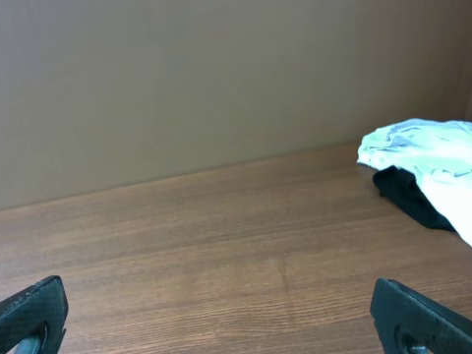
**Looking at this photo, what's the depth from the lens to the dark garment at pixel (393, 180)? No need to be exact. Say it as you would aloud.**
four hundred forty-nine millimetres

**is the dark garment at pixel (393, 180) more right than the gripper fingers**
yes

